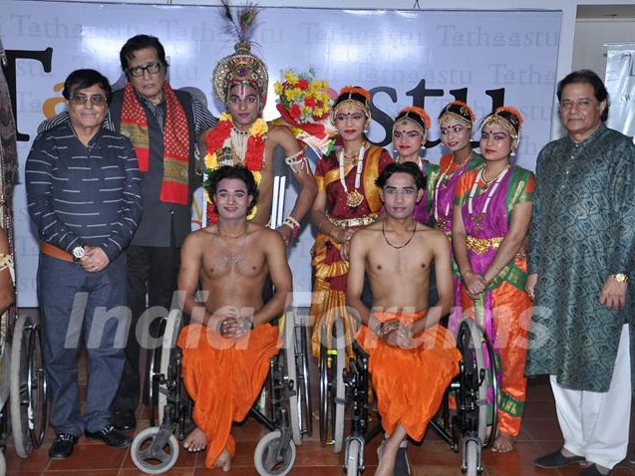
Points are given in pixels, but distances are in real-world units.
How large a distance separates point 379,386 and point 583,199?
4.07 ft

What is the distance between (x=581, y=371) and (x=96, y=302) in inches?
91.5

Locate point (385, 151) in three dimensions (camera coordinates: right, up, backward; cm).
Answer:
(38, 48, -396)

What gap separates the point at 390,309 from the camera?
11.5 feet

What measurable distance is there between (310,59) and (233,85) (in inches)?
94.2

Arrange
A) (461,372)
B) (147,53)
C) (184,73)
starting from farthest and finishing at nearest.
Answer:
1. (184,73)
2. (147,53)
3. (461,372)

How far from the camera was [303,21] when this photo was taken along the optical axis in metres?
6.05

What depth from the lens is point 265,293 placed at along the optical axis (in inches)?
152

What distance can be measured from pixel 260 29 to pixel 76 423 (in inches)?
148

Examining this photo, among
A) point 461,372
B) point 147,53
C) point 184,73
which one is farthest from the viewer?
point 184,73

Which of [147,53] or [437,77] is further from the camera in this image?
[437,77]

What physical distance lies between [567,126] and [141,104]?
220cm

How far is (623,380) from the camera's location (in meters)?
3.33

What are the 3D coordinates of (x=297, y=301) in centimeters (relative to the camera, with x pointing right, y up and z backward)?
(-18, -58, -649)

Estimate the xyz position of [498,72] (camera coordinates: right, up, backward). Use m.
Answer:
(1.57, 1.43, -6.17)

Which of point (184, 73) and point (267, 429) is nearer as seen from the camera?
point (267, 429)

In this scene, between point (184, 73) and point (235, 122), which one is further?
point (184, 73)

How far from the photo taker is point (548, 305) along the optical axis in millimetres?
3349

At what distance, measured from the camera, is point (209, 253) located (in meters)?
3.54

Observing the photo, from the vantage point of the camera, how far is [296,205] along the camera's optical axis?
3987mm

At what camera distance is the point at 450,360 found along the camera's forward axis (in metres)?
3.16

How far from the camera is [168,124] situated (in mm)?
3898

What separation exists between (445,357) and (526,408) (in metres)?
1.44
